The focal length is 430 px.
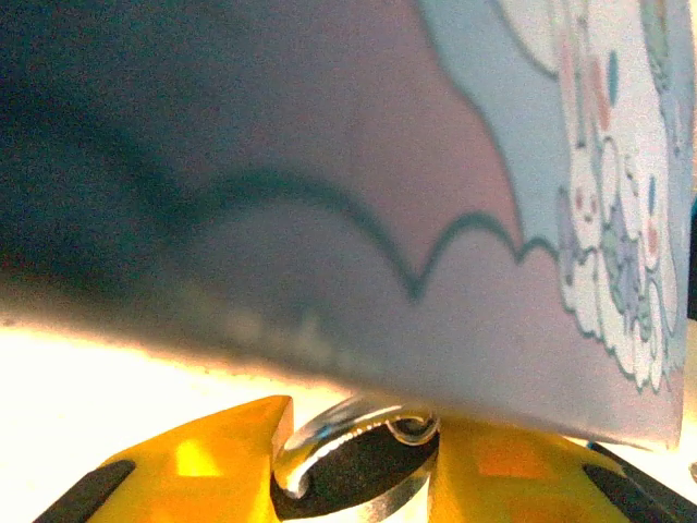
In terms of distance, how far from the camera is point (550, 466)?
0.06m

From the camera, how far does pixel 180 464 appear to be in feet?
0.21

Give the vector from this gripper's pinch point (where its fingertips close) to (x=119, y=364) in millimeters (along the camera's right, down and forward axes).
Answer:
(-69, -4, 31)

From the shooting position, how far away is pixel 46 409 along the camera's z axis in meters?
0.12

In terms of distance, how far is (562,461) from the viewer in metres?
0.06

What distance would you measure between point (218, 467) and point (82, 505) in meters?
0.02

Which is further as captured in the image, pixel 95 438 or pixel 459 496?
pixel 95 438

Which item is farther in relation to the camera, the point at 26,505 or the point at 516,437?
the point at 26,505

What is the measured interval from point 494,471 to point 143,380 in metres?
0.11

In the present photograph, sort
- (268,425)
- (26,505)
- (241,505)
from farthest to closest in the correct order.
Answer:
(26,505) → (268,425) → (241,505)

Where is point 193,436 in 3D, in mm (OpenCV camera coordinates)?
(-26, 30, 71)

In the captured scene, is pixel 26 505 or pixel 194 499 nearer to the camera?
pixel 194 499

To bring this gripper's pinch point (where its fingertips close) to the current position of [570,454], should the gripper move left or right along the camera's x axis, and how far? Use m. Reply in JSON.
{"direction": "right", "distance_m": 0.033}

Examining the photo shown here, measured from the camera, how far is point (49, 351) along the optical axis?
0.11 meters

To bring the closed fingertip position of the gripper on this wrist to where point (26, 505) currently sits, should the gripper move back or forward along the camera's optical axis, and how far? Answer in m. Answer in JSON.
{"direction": "forward", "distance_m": 0.027}

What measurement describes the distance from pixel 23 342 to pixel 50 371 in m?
0.01

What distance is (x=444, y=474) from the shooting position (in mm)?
62

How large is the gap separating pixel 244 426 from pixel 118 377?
7.2 centimetres

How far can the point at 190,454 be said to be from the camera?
0.07 meters

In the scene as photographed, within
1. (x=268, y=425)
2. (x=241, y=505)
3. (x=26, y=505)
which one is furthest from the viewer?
(x=26, y=505)

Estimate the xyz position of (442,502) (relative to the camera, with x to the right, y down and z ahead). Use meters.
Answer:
(0.014, 0.036, 0.063)

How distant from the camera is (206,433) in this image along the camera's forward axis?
72 mm

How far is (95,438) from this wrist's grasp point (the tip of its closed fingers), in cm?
8.7

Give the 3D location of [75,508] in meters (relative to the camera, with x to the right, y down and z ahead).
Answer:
(-0.035, 0.031, 0.053)

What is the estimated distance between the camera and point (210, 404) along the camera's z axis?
14.9 cm

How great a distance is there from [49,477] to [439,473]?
11.9 cm
